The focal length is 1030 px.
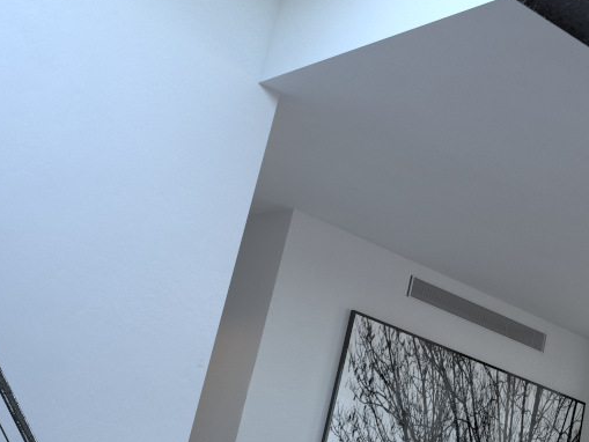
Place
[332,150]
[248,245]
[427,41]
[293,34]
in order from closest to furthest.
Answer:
1. [427,41]
2. [293,34]
3. [332,150]
4. [248,245]

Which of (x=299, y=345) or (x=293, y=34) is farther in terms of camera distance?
(x=299, y=345)

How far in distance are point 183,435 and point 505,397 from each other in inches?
163

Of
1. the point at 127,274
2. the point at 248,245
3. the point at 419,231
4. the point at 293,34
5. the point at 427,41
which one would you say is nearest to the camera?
the point at 427,41

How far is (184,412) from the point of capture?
4.87m

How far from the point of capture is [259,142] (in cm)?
525

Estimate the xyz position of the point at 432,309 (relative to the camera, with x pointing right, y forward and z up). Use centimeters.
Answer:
(106, 802, -68)

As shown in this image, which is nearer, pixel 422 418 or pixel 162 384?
pixel 162 384

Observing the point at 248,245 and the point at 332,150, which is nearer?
the point at 332,150

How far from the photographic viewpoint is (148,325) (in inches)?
189

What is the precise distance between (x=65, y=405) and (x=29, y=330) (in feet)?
1.23

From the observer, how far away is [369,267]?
7.70m

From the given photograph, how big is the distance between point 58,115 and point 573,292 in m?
4.49

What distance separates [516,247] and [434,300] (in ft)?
5.57

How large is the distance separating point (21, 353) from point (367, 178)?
2.65 metres

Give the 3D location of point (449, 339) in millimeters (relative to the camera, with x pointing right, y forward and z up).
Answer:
(1198, 8103, -918)

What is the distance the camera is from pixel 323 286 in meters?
7.43

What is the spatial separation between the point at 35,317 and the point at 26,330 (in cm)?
7

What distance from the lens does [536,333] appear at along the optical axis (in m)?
8.80

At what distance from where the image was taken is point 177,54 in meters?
5.01

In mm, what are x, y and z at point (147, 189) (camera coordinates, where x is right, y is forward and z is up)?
(-701, 4849, 151)

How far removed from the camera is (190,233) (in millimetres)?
4970

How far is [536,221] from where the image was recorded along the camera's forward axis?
6353 mm
